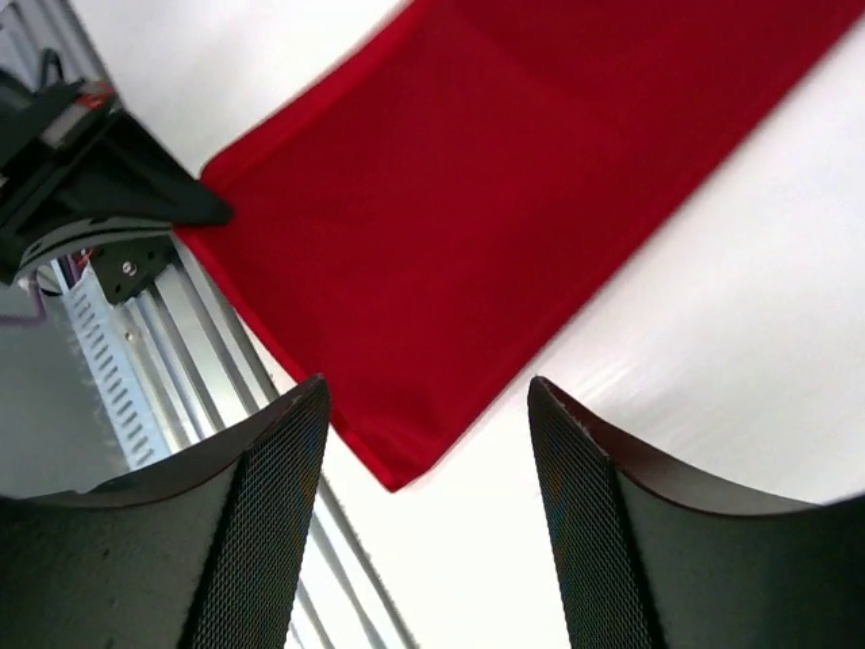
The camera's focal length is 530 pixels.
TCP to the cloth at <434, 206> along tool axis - 18.6 centimetres
